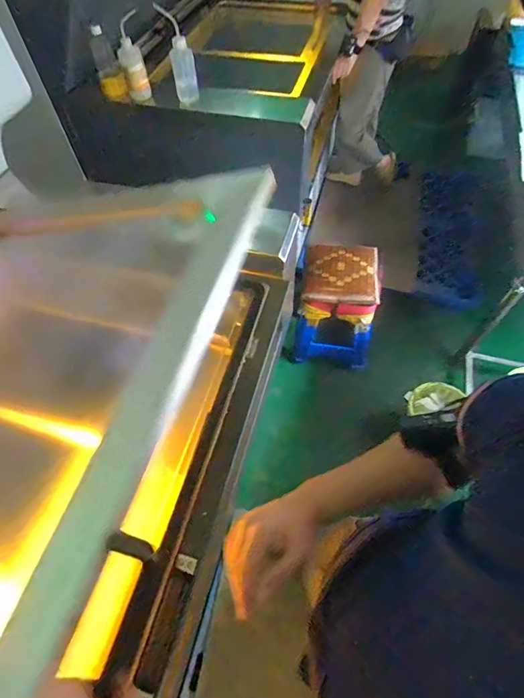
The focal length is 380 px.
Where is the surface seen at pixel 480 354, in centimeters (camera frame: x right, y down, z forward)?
(106.5, 2.4, 184.4)

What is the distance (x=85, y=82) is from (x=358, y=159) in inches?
66.99

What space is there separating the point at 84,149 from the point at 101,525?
1.536 meters

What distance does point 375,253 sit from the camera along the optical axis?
1.643m

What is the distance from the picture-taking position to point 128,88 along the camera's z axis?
4.434ft

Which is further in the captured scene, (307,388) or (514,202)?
(307,388)

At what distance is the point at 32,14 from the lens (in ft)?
3.890

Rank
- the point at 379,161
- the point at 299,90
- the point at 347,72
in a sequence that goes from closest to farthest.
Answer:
the point at 299,90
the point at 347,72
the point at 379,161

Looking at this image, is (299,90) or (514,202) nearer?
(514,202)

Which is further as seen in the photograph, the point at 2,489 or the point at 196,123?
the point at 196,123

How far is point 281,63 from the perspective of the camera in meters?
2.024

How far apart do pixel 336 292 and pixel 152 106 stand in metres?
0.965

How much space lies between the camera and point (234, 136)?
4.529ft

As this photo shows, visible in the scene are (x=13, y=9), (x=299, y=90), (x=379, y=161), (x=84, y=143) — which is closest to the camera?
(x=13, y=9)

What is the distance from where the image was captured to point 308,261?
5.501 ft

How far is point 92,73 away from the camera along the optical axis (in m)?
1.300

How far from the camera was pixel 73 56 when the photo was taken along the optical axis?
1251 mm

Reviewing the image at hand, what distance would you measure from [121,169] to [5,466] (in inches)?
46.96

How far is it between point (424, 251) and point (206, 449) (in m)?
1.781

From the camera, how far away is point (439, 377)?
78.54 inches

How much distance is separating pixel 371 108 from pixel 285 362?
1459mm

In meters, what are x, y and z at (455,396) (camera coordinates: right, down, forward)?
(0.829, 0.205, 1.624)

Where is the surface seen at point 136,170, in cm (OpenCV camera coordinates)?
(-50.7, -72.0, 152.7)
